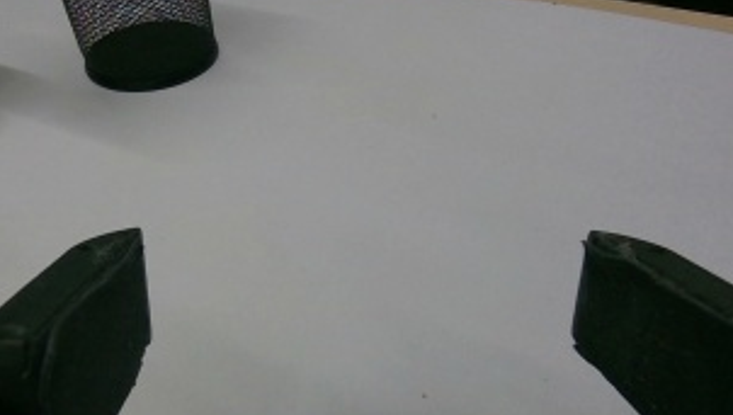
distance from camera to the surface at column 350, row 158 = 258 millimeters
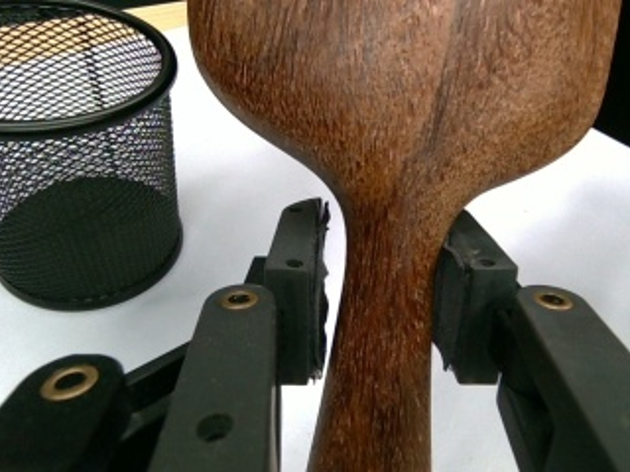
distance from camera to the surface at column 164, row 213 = 192 millimeters
